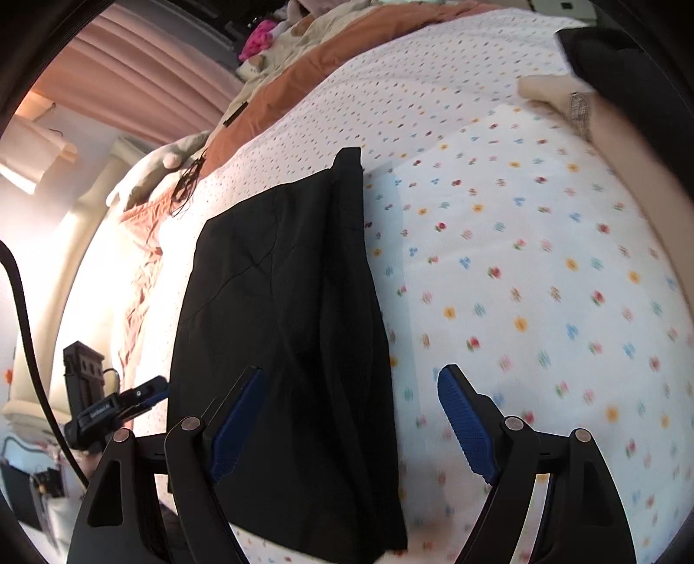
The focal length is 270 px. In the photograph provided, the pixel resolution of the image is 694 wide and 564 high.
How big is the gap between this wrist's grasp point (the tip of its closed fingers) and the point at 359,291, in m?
0.056

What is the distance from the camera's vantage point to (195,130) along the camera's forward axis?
1.181m

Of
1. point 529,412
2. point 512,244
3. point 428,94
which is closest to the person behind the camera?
point 529,412

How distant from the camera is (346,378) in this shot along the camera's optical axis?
14.9 cm

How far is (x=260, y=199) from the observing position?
0.259 metres

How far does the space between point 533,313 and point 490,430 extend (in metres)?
0.090

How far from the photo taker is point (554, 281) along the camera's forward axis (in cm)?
12.1

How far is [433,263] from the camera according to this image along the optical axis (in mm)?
177

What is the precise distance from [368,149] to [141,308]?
38.08 inches

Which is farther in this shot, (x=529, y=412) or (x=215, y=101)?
(x=215, y=101)

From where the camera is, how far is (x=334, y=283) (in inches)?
6.98

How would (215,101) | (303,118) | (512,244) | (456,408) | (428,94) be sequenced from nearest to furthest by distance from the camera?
(456,408)
(512,244)
(428,94)
(303,118)
(215,101)

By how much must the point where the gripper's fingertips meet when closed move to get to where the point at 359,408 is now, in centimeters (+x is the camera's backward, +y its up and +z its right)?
(-1.4, -2.5, 0.4)

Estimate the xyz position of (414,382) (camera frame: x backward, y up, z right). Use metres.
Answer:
(-0.157, -0.051, 0.039)

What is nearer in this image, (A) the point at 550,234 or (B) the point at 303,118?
(A) the point at 550,234

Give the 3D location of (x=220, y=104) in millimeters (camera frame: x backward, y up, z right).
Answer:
(-1071, 1079, -726)

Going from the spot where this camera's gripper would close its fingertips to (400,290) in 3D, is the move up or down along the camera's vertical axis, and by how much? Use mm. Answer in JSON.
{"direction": "up", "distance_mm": 42}

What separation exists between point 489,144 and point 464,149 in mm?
24

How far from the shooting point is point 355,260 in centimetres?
17.9

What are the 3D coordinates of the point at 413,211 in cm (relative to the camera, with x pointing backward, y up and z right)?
(-20.4, 7.0, 5.0)

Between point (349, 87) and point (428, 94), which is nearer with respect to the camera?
point (428, 94)

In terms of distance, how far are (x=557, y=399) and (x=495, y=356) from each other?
4.6cm

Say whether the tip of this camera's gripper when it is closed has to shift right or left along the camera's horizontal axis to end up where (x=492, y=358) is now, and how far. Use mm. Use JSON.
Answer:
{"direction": "right", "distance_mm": 78}

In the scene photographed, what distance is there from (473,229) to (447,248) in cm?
2.3

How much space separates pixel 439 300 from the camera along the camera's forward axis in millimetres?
166

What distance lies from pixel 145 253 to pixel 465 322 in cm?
115.3

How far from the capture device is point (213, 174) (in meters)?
0.625
